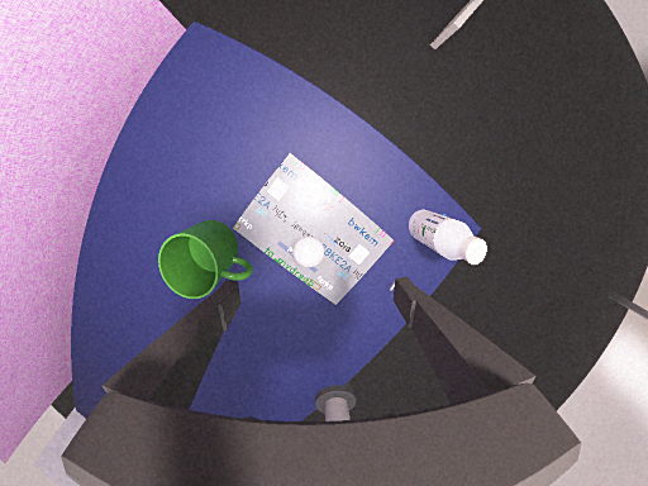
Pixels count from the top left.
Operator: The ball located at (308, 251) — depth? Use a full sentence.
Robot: The estimated depth of the ball located at (308, 251) from the camera is 32.7 centimeters.
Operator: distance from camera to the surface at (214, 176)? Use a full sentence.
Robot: Measured from the camera, the surface at (214, 176) is 36.1 centimeters away.
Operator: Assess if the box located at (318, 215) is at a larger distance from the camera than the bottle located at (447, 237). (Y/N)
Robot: Y.
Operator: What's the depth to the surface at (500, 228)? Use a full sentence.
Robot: In camera coordinates, the surface at (500, 228) has a depth of 118.8 centimeters.
